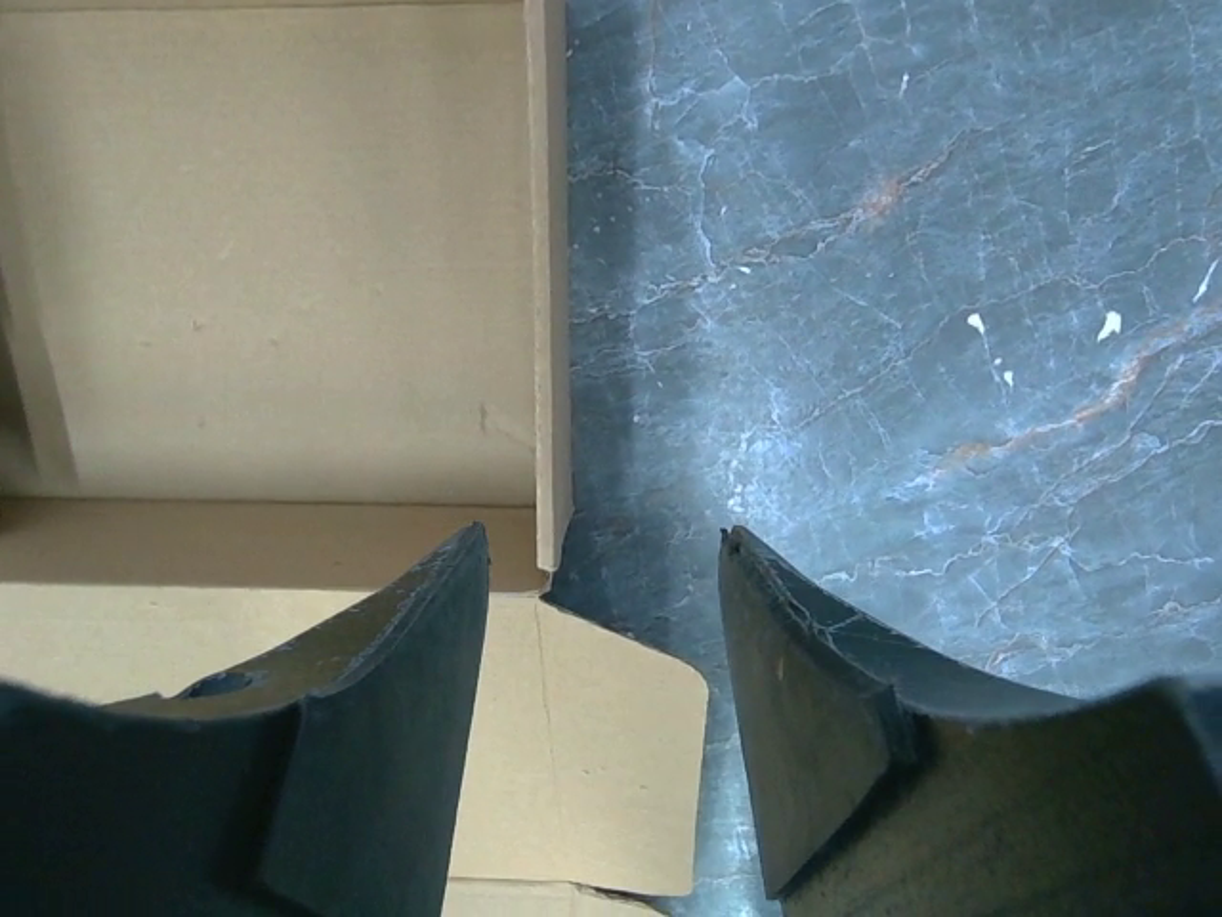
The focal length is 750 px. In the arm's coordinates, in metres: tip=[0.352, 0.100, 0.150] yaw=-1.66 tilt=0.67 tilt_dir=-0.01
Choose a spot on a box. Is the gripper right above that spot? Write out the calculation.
Box: pixel (287, 323)
Going straight down, the gripper lands at: (626, 424)
Offset right in the picture ≈ -0.128 m
Offset up in the picture ≈ 0.038 m
Picture right, in the arm's axes = (cos(yaw), sin(yaw)) = (cos(-1.66), sin(-1.66)) = (-0.089, -0.996)
Picture up, in the arm's axes = (-sin(yaw), cos(yaw)) = (0.996, -0.089)
Move = offset right × picture right + offset up × picture up = -0.128 × (-0.089, -0.996) + 0.038 × (0.996, -0.089) = (0.049, 0.124) m
Goal = tip + move = (0.352, 0.100) + (0.049, 0.124) = (0.401, 0.224) m
Distance to move = √(0.049² + 0.124²) = 0.133 m
Lined up (within 0.02 m)? 0.133 ≥ 0.02, so no
